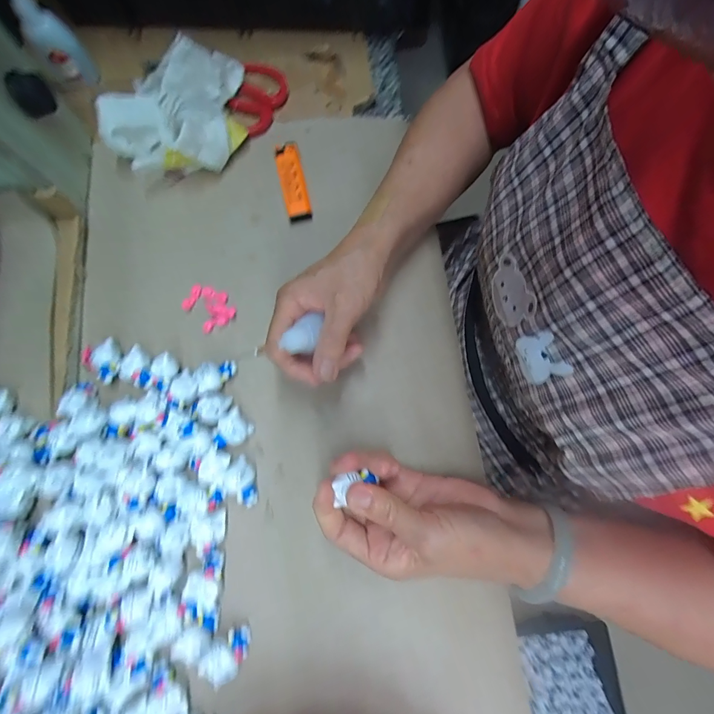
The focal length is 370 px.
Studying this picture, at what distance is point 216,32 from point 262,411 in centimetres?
45.5

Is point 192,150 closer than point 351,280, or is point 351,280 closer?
point 351,280

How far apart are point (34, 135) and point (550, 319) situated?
42.9 cm

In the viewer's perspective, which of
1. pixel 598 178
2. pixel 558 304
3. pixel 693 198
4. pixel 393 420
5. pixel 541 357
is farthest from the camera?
pixel 393 420

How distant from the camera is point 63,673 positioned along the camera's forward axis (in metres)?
0.251

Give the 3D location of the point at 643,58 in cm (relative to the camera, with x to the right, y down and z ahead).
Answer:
(14.5, -15.1, 18.9)

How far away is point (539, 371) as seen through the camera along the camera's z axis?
0.831 ft

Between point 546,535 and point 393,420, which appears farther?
point 393,420

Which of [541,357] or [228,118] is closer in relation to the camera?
[541,357]

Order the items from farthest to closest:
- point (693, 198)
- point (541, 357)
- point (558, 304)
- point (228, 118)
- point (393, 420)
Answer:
point (228, 118)
point (393, 420)
point (541, 357)
point (558, 304)
point (693, 198)

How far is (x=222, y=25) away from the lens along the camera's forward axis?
44.5cm

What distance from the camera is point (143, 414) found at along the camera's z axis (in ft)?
1.000

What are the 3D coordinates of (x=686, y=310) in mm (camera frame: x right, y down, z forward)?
(153, -21, 173)

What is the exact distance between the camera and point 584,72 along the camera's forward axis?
21.5cm

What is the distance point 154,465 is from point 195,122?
0.985ft

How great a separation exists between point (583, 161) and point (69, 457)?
1.360 ft

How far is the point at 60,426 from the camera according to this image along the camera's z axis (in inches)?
11.64

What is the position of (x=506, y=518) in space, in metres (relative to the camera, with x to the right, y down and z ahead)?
(0.098, 0.106, 0.245)

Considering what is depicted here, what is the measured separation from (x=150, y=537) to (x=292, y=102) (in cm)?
43.2

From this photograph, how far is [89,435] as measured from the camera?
0.298 meters

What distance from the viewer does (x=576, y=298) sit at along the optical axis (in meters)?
0.213

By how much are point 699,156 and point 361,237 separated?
0.190m

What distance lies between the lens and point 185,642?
264 millimetres
